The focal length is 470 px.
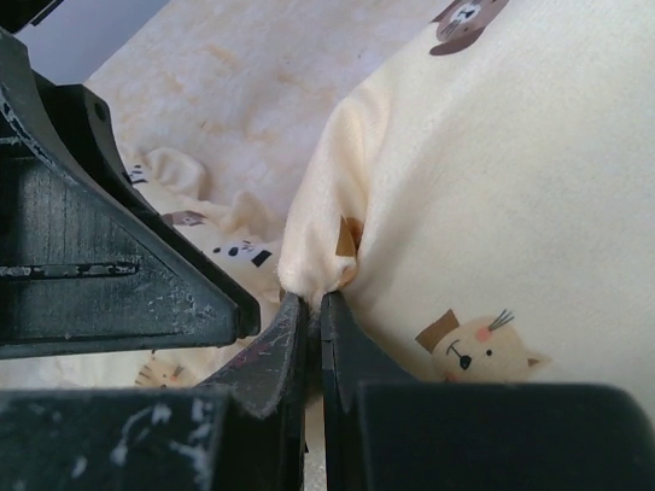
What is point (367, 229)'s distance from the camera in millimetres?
128

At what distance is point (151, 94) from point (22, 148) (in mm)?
360

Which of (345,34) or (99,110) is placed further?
(345,34)

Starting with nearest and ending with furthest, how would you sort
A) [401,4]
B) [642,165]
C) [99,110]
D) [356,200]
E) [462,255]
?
[642,165]
[462,255]
[356,200]
[99,110]
[401,4]

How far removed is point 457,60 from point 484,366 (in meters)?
0.075

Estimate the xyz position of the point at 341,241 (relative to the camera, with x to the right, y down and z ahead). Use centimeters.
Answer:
(0.4, -0.1, 13.2)

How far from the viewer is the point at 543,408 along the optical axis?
0.034 m

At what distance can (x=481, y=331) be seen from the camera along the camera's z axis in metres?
0.111

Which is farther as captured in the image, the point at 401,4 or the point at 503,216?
the point at 401,4

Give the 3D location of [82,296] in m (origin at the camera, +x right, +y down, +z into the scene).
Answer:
(-0.072, 0.015, 0.140)

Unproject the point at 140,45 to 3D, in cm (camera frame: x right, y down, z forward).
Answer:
(-20.9, -22.4, 52.1)

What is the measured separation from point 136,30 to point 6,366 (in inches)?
16.21

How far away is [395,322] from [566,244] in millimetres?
48

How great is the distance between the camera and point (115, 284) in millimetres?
140

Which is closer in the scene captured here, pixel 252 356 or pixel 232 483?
pixel 232 483

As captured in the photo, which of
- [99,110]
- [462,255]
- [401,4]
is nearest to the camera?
[462,255]

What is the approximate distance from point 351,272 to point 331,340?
0.034 meters

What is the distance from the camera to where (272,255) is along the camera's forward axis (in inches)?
10.95

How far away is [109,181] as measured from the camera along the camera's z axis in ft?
0.563

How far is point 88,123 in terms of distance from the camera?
0.583 ft

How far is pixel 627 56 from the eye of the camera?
0.303 feet

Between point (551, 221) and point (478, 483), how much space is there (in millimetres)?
83

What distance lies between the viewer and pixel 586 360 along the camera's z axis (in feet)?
0.318
